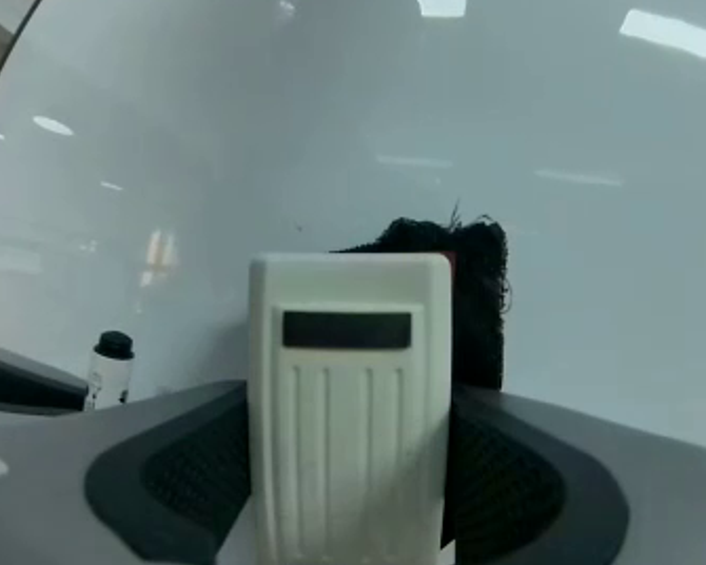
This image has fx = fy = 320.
Depth comparison of the whiteboard at [515, 74] and the white eraser at [353, 420]: the farther is the whiteboard.
The point at [348, 192] lies at roughly 123 millimeters from the camera.
The point at [454, 388] has a depth from the camera of 86 millimeters.
